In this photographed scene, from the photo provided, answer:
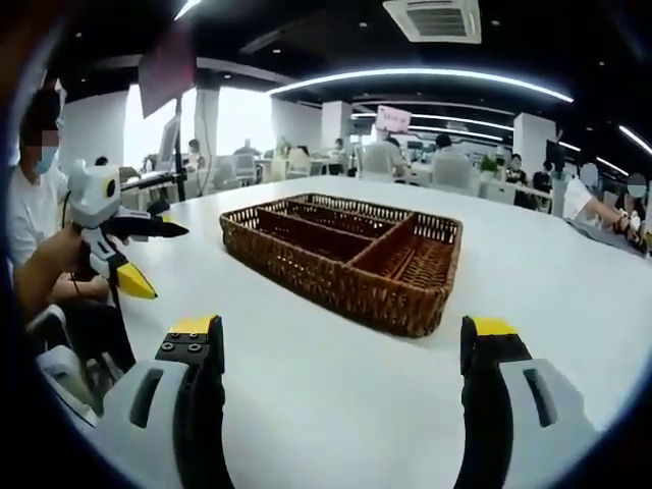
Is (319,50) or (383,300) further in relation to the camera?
(319,50)

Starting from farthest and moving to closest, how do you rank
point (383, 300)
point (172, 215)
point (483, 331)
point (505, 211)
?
point (505, 211) → point (172, 215) → point (383, 300) → point (483, 331)

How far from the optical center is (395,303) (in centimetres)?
17.4

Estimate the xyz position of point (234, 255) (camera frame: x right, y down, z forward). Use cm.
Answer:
(-16.4, 4.4, 31.5)

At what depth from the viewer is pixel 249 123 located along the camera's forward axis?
12.623ft

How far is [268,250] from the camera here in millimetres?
259

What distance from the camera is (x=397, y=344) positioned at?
0.168m

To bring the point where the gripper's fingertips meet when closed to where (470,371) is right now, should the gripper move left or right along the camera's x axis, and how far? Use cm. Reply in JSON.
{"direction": "right", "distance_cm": 4.3}

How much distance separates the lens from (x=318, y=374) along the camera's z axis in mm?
136

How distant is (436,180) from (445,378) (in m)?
2.190

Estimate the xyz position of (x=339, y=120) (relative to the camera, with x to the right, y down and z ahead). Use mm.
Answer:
(55, -2611, 4826)

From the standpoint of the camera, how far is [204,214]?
1.716ft

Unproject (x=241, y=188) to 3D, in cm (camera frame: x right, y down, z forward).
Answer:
(-40.6, -16.4, 84.4)

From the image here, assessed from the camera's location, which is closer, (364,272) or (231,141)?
(364,272)

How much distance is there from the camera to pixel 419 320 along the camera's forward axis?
0.546 feet

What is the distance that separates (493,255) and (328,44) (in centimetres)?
375.6

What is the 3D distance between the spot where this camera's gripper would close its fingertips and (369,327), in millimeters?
79

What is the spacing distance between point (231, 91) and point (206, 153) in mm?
1441

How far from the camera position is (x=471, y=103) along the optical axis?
11.336ft

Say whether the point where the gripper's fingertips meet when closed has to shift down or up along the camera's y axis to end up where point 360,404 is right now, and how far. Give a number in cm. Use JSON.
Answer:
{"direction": "down", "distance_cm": 6.7}

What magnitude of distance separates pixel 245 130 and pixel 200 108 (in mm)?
1114

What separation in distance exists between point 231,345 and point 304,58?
4.316 m

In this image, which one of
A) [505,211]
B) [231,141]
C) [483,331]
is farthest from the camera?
[231,141]

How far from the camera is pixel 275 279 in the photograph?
263mm

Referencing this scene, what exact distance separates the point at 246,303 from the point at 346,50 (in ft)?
12.855

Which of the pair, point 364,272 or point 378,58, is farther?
point 378,58

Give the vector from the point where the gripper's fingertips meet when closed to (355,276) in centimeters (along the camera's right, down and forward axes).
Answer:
(0.5, -1.0, 6.6)
